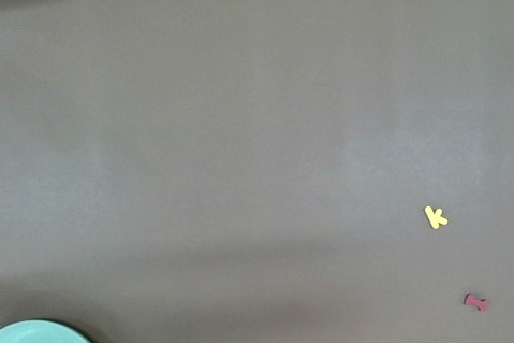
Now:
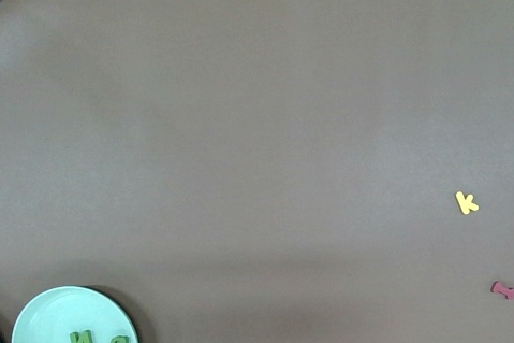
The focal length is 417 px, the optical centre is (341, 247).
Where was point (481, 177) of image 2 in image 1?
[449, 191]
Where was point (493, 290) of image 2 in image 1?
[465, 303]
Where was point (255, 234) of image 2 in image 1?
[224, 258]
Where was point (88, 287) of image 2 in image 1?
[51, 320]
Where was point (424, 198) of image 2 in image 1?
[393, 214]
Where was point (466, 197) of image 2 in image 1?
[435, 211]
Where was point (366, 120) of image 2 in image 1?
[331, 137]
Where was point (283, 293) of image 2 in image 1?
[255, 315]
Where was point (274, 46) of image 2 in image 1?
[233, 64]
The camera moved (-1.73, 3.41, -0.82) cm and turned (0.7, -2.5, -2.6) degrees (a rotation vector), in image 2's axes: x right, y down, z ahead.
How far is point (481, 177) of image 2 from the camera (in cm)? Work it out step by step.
Same point in image 1: (449, 191)
Lens distortion: small
Corrected for the turn = (449, 191) rotated by (-0.7, 2.5, 2.6) degrees = (471, 201)
Parallax in y = 201 − 177 = 24 px
Pixels from centre = 201 − 247 = -46 px
Depth = (focal length × move down − pixels from centre × move ahead) / parallax = (417 × 3.41 − (-46) × (-0.82)) / 24 = (1421.97 − 37.72) / 24 = 1384.25 / 24 = 57.7 cm
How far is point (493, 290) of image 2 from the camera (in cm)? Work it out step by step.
Same point in image 1: (465, 303)
Lens distortion: small
Corrected for the turn = (465, 303) rotated by (-0.7, 2.5, 2.6) degrees = (482, 315)
Parallax in y = 315 − 290 = 25 px
Pixels from centre = 315 − 247 = 68 px
Depth = (focal length × move down − pixels from centre × move ahead) / parallax = (417 × 3.41 − 68 × (-0.82)) / 25 = (1421.97 − (-55.76)) / 25 = 1477.73 / 25 = 59.1 cm
